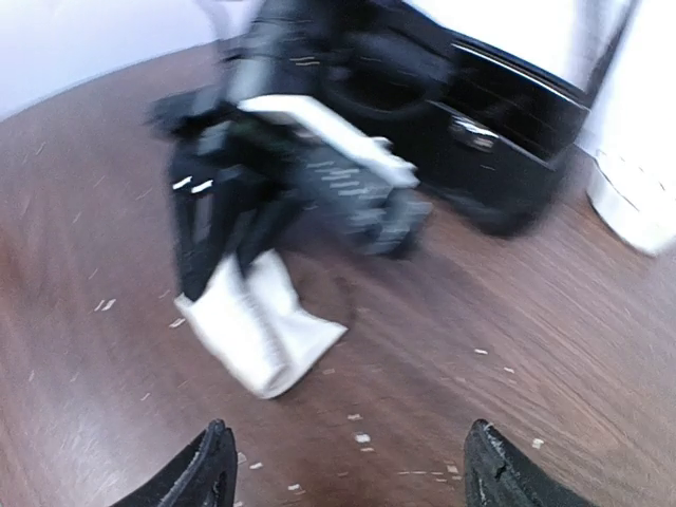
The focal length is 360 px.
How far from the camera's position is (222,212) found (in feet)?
0.518

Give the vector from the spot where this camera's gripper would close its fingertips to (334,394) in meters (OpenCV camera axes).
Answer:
(-0.006, 0.020, 0.083)

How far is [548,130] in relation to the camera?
32.7 cm

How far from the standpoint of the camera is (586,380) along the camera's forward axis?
0.626 ft

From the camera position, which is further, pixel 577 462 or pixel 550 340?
pixel 550 340

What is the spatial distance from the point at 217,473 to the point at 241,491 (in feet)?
0.268

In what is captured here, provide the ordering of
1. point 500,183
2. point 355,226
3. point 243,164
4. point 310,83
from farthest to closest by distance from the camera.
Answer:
point 500,183 → point 310,83 → point 243,164 → point 355,226

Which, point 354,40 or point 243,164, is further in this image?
point 354,40

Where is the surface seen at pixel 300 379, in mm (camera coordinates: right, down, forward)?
(-22, 67, 179)

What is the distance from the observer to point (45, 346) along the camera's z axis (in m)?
0.160

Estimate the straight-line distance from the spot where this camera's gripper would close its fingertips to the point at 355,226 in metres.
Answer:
0.068

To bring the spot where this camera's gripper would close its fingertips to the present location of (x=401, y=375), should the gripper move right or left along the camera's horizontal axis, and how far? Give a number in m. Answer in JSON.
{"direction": "right", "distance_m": 0.030}

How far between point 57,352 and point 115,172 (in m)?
0.179

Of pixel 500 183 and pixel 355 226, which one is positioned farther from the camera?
pixel 500 183

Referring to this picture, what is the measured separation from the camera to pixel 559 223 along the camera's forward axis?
0.999 ft

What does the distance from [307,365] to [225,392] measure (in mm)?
46

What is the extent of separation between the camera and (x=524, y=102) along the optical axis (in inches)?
14.86

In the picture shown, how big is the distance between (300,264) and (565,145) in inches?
9.40

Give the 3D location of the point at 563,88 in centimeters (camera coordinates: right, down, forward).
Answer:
(28.5, -21.0, 37.0)

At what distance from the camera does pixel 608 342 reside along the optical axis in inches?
8.42

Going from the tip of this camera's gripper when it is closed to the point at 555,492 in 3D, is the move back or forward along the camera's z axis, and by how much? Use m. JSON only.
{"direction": "back", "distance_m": 0.041}

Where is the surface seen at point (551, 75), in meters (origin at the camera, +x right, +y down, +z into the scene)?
(0.277, -0.232, 0.380)

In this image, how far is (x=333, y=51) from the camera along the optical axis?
18.0 centimetres

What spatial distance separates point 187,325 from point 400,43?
206 mm

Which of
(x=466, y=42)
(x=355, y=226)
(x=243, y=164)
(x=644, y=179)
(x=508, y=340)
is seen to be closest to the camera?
(x=355, y=226)

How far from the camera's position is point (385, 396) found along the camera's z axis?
0.177 m

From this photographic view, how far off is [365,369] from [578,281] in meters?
0.199
